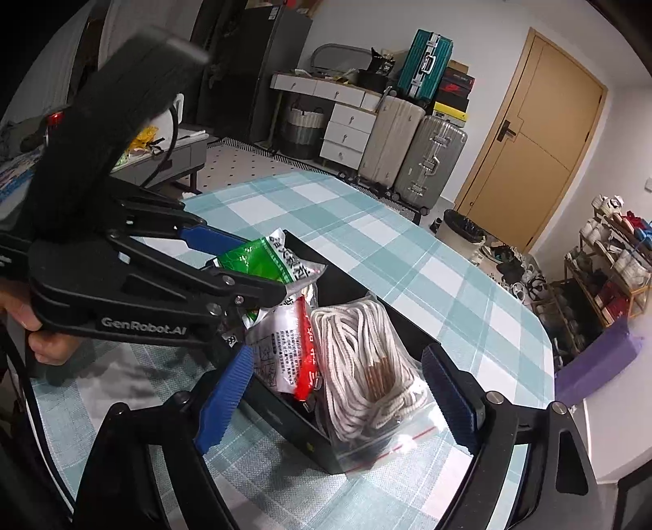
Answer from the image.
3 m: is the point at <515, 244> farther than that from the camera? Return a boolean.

false

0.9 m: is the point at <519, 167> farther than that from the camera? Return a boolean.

true

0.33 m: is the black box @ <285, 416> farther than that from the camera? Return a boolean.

false

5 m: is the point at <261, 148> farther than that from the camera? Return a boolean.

false

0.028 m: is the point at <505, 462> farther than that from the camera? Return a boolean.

true

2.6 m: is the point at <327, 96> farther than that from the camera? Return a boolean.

false

